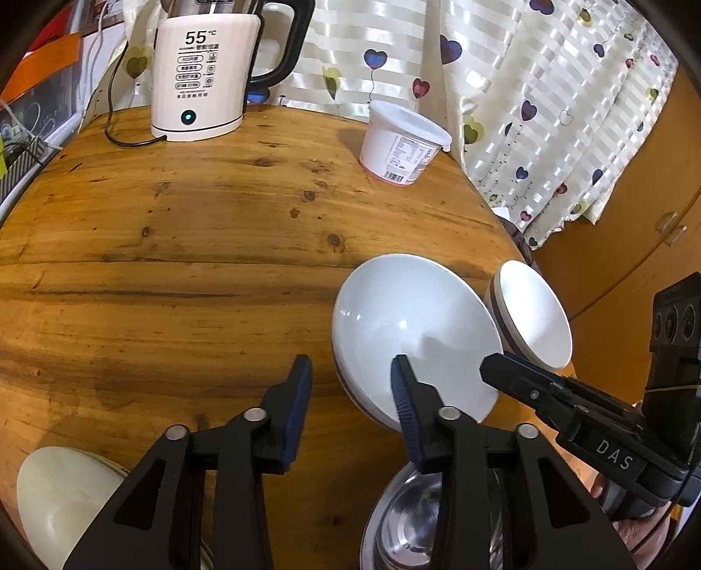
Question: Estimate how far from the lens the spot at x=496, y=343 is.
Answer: About 15.8 cm.

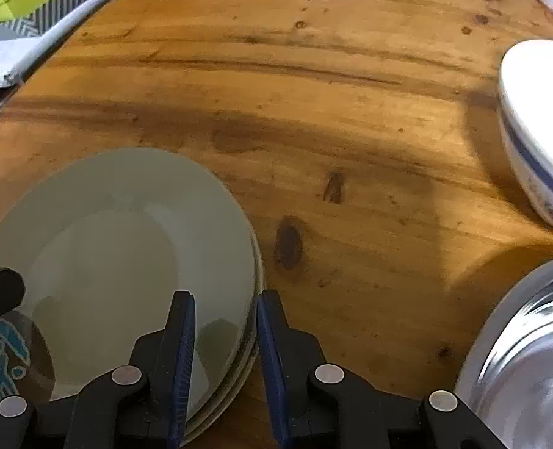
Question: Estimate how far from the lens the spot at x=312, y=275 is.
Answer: About 16.7 cm.

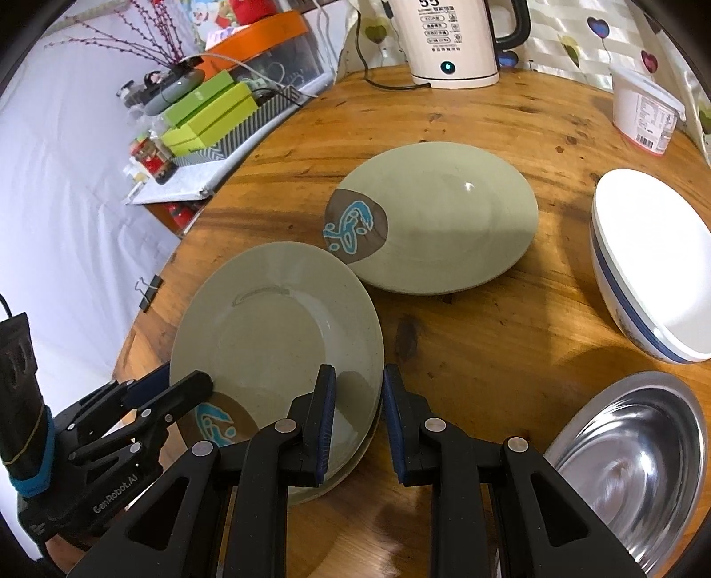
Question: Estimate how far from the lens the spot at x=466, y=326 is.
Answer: About 14.3 cm.

